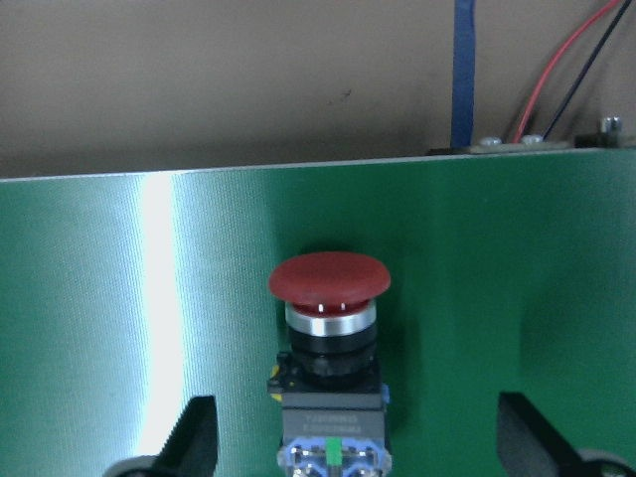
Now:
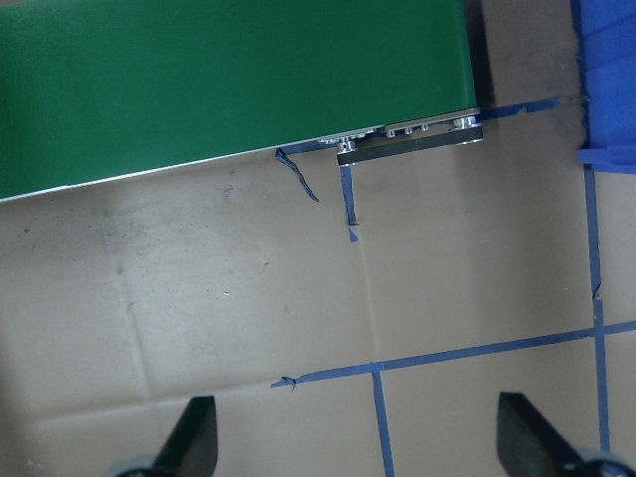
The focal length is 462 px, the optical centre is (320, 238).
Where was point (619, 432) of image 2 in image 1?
out of view
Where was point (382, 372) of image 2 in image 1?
out of view
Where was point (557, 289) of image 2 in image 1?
out of view
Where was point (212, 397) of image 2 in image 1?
on the gripper
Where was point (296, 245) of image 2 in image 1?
out of view
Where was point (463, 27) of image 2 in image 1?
out of view
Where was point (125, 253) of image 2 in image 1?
out of view
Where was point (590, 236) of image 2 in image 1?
out of view
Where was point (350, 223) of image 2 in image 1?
out of view
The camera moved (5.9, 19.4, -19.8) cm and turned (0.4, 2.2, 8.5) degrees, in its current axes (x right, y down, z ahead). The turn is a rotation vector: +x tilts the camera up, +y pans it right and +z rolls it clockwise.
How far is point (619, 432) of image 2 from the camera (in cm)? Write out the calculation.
Match in image 1: out of view, so can't triangulate
Estimated depth ≈ 50.6 cm
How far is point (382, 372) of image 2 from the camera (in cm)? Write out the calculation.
Match in image 1: out of view, so can't triangulate
Estimated depth ≈ 49.5 cm
